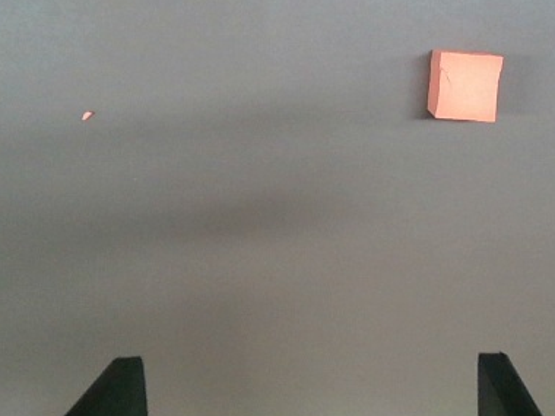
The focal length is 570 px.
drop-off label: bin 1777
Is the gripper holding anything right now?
No, there's nothing between the fingers.
Distance from the orange cube at <463, 86> to the spot at pixel <132, 21> (meters)?
0.342 m
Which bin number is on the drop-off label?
Bin 1777
Could you tell me how far apart the spot at pixel <525, 45> and the spot at pixel <34, 241> really are (meters)?
0.581 m
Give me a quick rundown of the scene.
A plain grey surface with a salmon-orange block near the top right and a tiny chip of similar color toward the upper left. Two dark gripper fingertips poke in at the bottom left and bottom right. The rest of the surface is empty apart from soft shadows.
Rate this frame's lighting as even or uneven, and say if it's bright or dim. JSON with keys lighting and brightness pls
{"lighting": "uneven", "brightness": "dim"}
